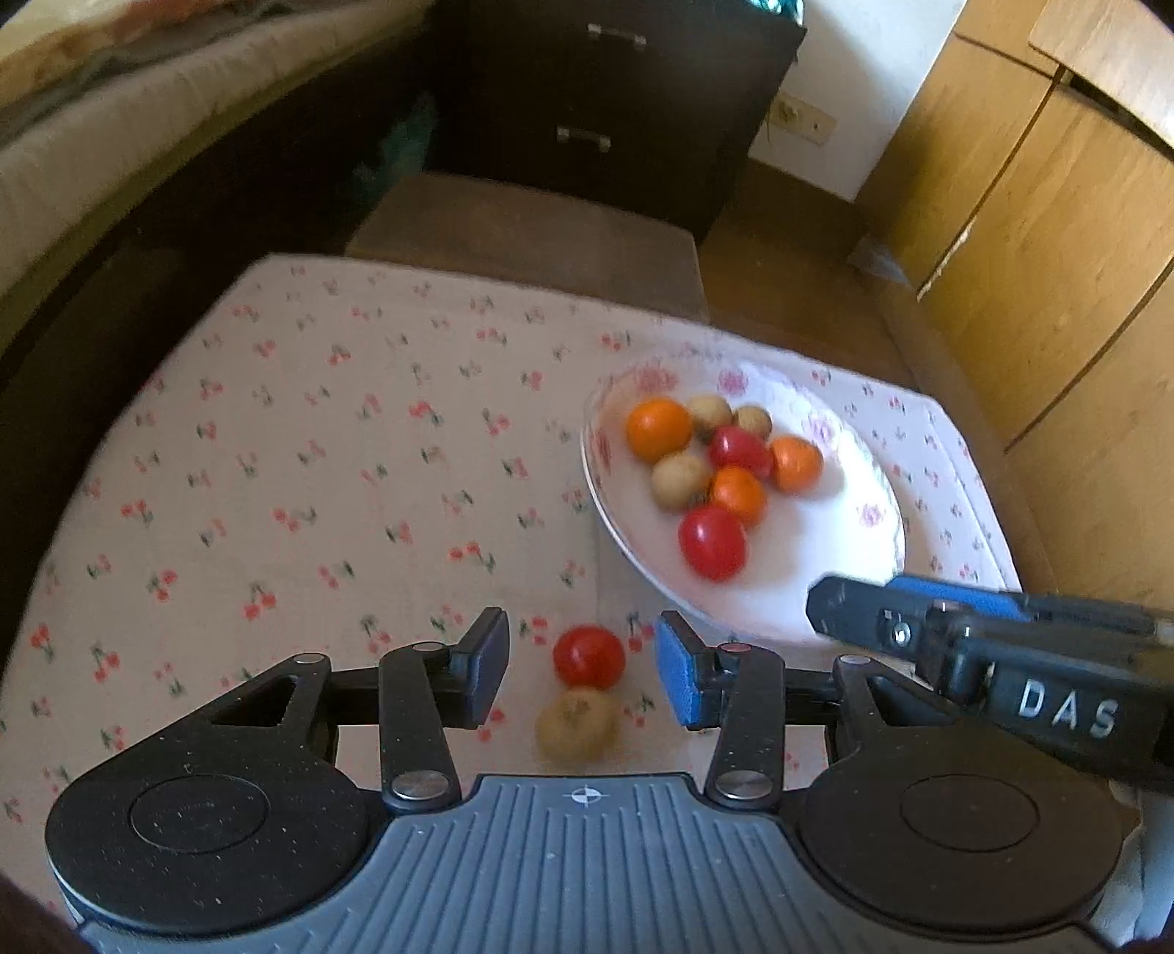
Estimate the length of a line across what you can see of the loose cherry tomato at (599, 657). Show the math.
Real size ~ 2.8 cm
Opposite edges: (552, 653), (625, 660)
Size in pixels = sqrt((625 - 552)**2 + (660 - 653)**2) = 73 px
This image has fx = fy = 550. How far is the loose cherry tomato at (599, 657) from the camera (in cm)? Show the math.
Depth = focal length * real size / size in pixels = 550 * 2.8 / 73 = 21.1 cm
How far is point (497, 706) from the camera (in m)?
0.20
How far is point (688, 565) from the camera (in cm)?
25.0
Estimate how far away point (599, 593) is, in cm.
23.9
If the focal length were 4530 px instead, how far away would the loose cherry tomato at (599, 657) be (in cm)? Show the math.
Depth = focal length * real size / size in pixels = 4530 * 2.8 / 73 = 173.8 cm
